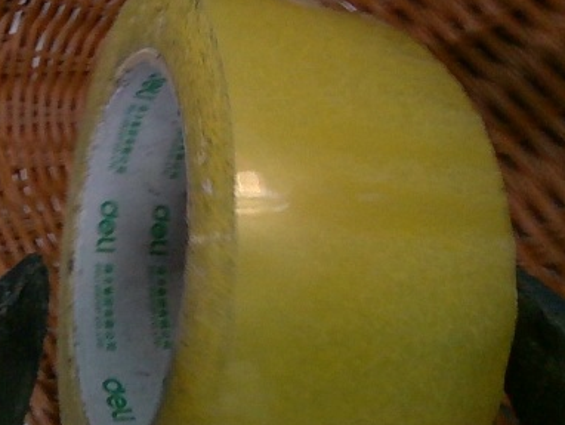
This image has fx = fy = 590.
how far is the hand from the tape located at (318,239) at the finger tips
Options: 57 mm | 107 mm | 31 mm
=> 31 mm
